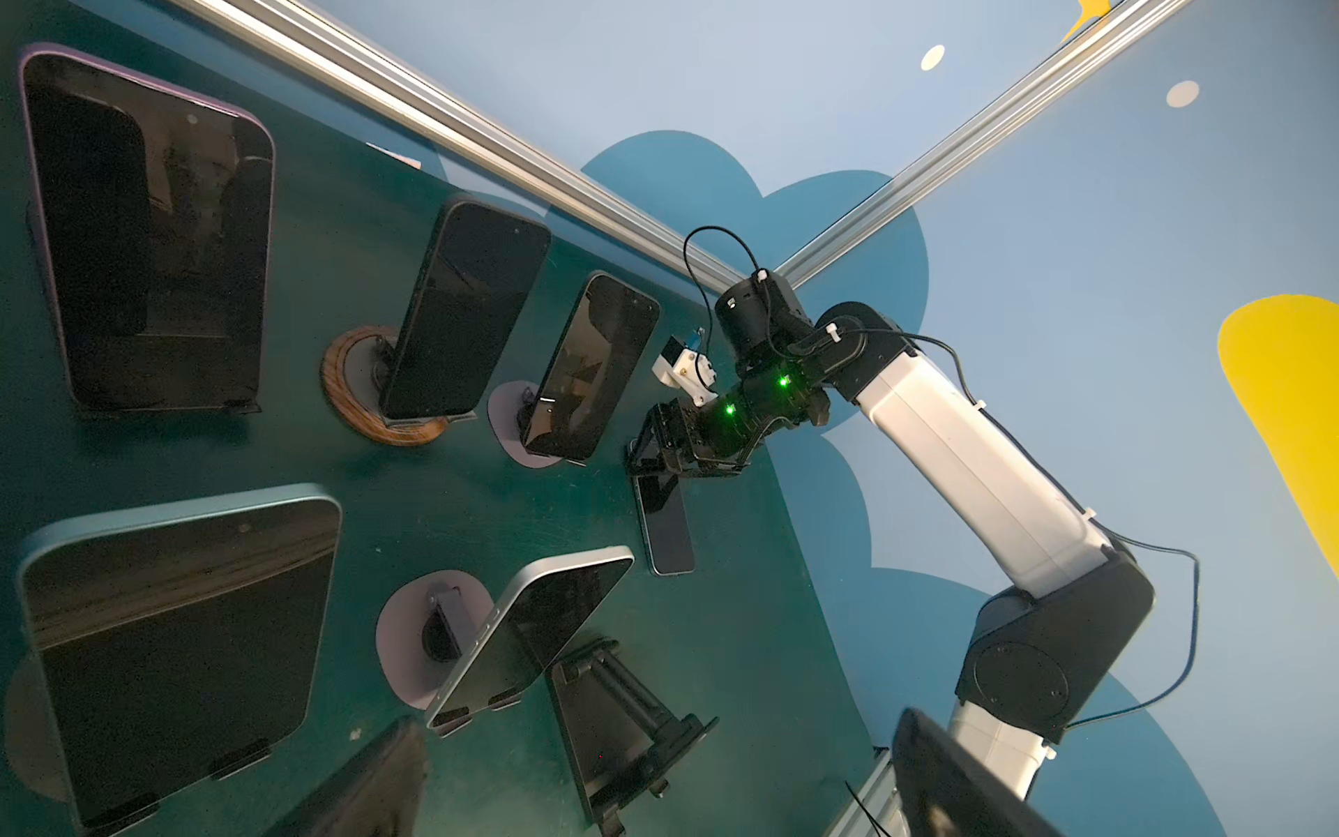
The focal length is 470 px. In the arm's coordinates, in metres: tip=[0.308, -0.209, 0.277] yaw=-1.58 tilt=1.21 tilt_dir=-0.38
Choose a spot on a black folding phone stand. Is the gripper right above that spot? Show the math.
Black folding phone stand: at (616, 739)
Where the gripper would land: (312, 783)
Gap right in the picture: about 0.208 m
Gap up in the picture: about 0.033 m
Picture right, in the arm's axes = (cos(yaw), sin(yaw)) = (cos(-1.58), sin(-1.58)) = (-0.009, -1.000)
Picture up, in the arm's axes = (-sin(yaw), cos(yaw)) = (1.000, -0.009)
Move = gap right * picture right + gap up * picture up = 0.208 * (-0.009, -1.000) + 0.033 * (1.000, -0.009) = (0.031, -0.208) m
New position = tip + move = (0.308, -0.209) + (0.031, -0.208) = (0.339, -0.417) m
Distance to move = sqrt(0.031^2 + (-0.208)^2) = 0.210 m
Lined up (within 0.02 m)? 0.210 >= 0.02, so no
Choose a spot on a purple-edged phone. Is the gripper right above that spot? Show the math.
Purple-edged phone: at (150, 161)
Where the gripper would land: (312, 783)
Gap right in the picture: about -0.154 m
Gap up in the picture: about 0.192 m
Picture right, in the arm's axes = (cos(yaw), sin(yaw)) = (cos(-1.58), sin(-1.58)) = (-0.009, -1.000)
Picture up, in the arm's axes = (-sin(yaw), cos(yaw)) = (1.000, -0.009)
Move = gap right * picture right + gap up * picture up = -0.154 * (-0.009, -1.000) + 0.192 * (1.000, -0.009) = (0.193, 0.152) m
New position = tip + move = (0.308, -0.209) + (0.193, 0.152) = (0.501, -0.057) m
Distance to move = sqrt(0.193^2 + 0.152^2) = 0.246 m
Lined up (within 0.02 m)? 0.246 >= 0.02, so no
